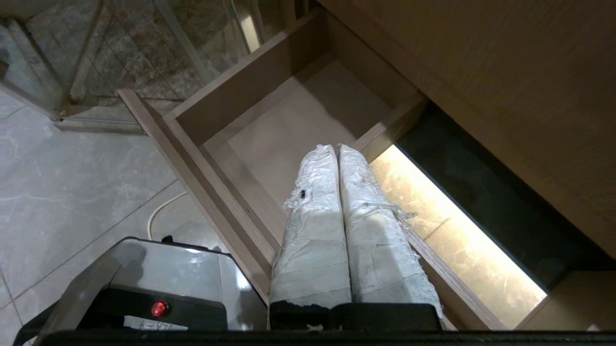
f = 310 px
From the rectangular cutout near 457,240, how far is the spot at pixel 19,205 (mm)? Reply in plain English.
1300 millimetres or so.

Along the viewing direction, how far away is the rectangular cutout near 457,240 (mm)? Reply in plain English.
Roughly 843 millimetres.

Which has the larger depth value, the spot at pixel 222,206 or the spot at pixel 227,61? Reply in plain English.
The more distant is the spot at pixel 227,61.

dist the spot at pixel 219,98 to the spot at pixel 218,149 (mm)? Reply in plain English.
That's roughly 119 millimetres.

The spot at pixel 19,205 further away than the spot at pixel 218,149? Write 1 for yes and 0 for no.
1

